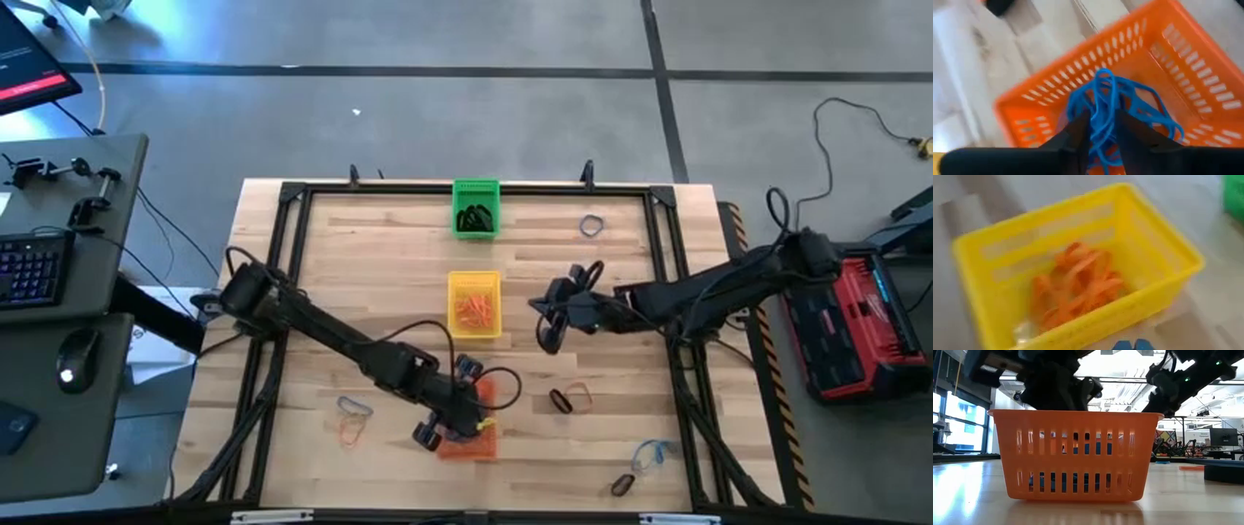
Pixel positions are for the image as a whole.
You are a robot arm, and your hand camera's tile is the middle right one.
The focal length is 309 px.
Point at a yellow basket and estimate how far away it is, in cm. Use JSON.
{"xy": [1082, 287], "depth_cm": 24.2}
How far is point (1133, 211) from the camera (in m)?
0.264
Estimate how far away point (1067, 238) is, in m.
0.271
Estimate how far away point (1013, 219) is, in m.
0.241
